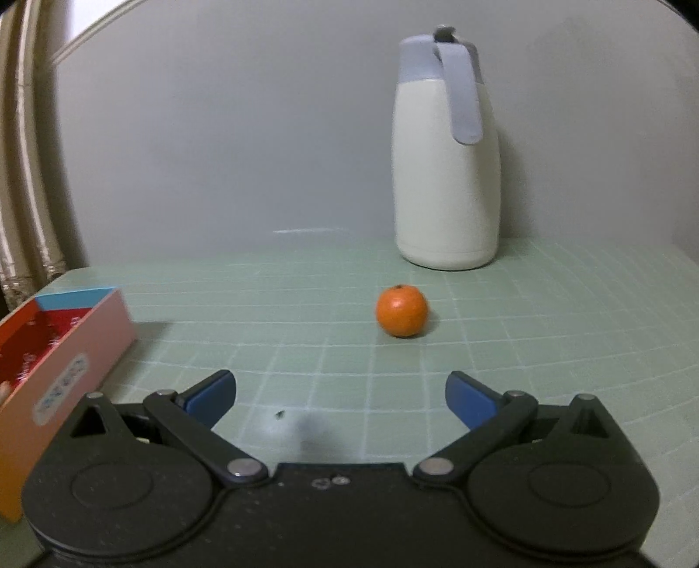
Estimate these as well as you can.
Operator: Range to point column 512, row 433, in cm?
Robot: It's roughly 6.8 cm from the lens.
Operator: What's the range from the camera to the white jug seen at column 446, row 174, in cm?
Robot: Maybe 29.6 cm.
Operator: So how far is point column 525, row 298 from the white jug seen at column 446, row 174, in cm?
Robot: ~14.5 cm
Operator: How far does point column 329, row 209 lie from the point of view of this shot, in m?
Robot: Looks like 0.473 m.
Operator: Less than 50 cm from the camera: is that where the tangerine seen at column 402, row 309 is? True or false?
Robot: True.
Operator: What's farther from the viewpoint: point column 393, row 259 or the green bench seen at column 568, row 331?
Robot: That would be point column 393, row 259.
